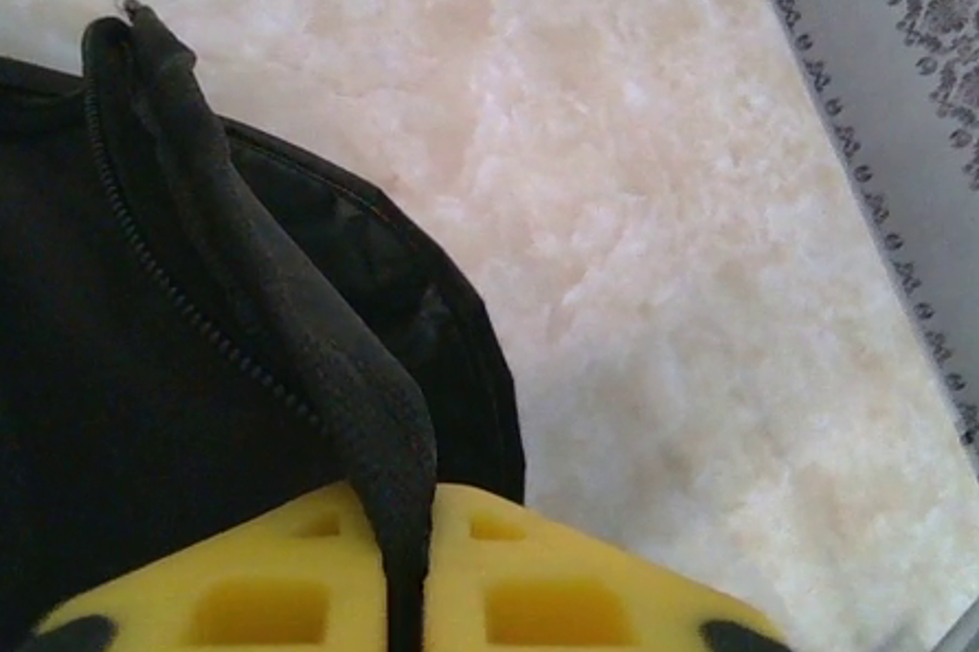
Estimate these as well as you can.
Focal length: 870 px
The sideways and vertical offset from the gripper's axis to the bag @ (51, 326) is 11.2cm to the left and 7.9cm down.
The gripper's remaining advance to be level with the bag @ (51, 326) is 15.9cm.
